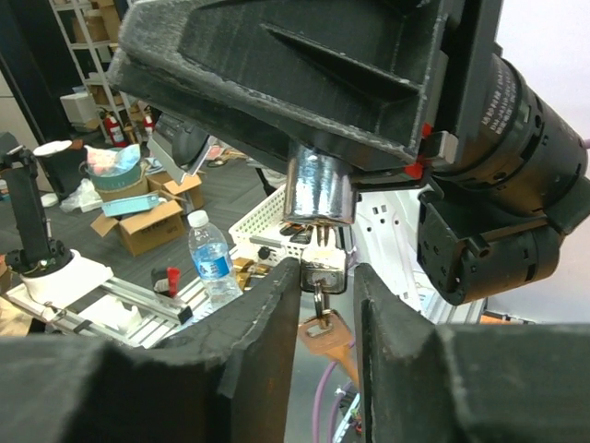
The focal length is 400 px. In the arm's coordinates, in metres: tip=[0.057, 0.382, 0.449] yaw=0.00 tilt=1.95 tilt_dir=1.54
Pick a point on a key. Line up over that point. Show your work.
Key: pixel (323, 258)
Spot straight below the gripper: (326, 267)
Gap right in the picture ~ 0.001 m
Gap up in the picture ~ -0.013 m (measured parallel to the ground, though from here the point appears above the landing spot)
Picture right, in the arm's axes = (cos(yaw), sin(yaw)) = (cos(0.00), sin(0.00)) = (1.000, 0.000)
Picture up, in the arm's axes = (-sin(yaw), cos(yaw)) = (0.000, 1.000)
Move = gap right * picture right + gap up * picture up = 0.001 * (1.000, 0.000) + (-0.013) * (0.000, 1.000) = (0.001, -0.013) m
Target = tip + move = (0.057, 0.382) + (0.001, -0.013) = (0.058, 0.369) m
Length of the move = sqrt(0.001**2 + (-0.013)**2) = 0.013 m
Lined up before moving (within 0.02 m)? 0.013 < 0.02, so yes
